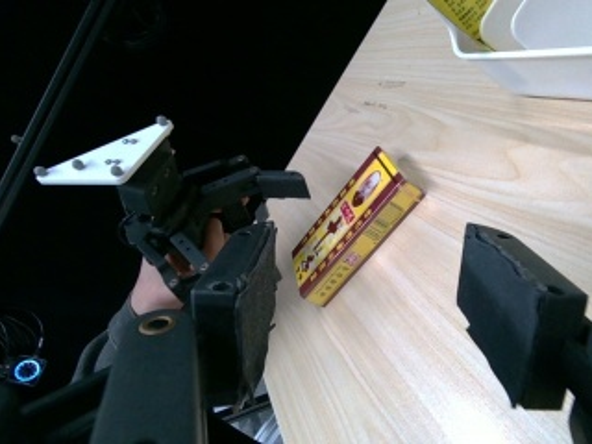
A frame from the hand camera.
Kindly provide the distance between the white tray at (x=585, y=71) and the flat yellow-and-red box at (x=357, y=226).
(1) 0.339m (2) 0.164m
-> 2
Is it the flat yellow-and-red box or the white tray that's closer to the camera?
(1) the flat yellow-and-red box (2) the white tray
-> 2
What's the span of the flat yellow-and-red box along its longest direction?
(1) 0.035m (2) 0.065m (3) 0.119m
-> 3
